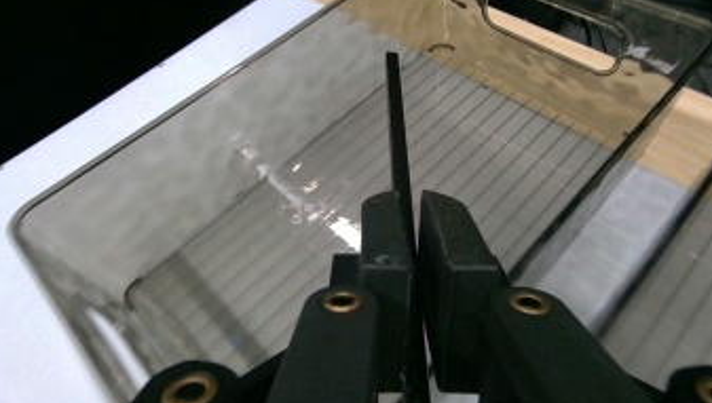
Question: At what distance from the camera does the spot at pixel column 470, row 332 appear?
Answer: About 7.5 cm from the camera.

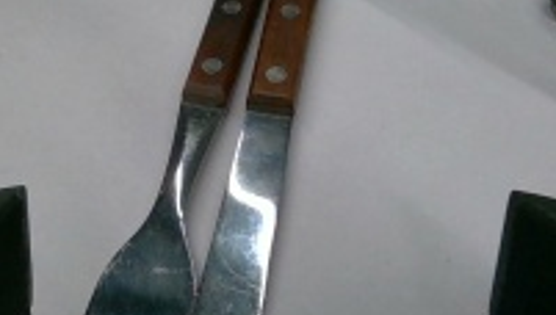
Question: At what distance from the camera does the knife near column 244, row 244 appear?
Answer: About 14.2 cm from the camera.

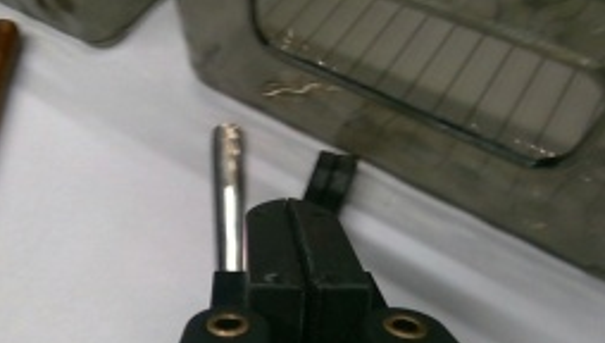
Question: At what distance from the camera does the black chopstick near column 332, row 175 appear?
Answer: About 15.7 cm from the camera.

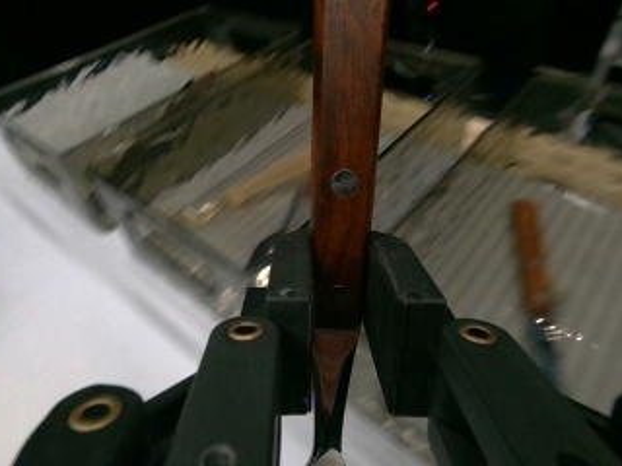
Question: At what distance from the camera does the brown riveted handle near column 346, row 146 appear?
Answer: About 8.2 cm from the camera.

